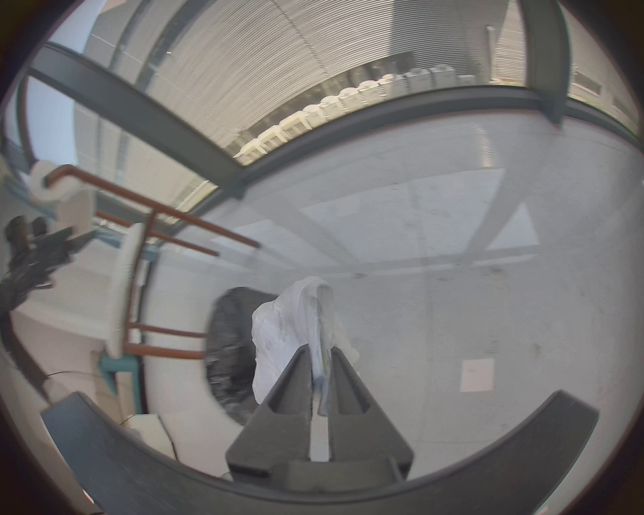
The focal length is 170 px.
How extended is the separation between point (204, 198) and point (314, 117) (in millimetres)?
1001

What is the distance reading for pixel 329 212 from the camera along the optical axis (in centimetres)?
53.8

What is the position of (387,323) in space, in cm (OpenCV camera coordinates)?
(15.1, 14.6, 36.5)

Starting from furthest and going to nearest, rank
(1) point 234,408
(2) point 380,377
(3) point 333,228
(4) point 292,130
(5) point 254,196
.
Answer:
(5) point 254,196 → (4) point 292,130 → (3) point 333,228 → (2) point 380,377 → (1) point 234,408

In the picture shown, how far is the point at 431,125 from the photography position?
432mm

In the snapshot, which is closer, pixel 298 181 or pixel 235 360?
pixel 235 360

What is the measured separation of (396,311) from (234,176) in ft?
3.15

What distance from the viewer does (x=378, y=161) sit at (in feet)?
1.64

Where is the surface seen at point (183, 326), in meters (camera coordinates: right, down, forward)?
(-0.862, 0.431, 0.877)

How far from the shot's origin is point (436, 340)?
302 mm

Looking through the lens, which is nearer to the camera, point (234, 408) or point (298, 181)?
point (234, 408)

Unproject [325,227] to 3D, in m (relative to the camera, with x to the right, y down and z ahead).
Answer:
(0.014, -0.094, 0.529)

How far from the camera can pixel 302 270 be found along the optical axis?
529mm

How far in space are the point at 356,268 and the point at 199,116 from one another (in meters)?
0.92

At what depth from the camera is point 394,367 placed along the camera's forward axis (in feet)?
1.07

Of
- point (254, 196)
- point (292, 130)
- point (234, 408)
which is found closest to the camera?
point (234, 408)

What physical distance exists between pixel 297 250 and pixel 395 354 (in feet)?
1.33

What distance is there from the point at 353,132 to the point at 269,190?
1.424 ft

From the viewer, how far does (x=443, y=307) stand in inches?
12.34

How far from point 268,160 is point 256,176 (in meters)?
0.13

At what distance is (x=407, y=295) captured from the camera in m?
0.36

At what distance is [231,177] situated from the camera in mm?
810
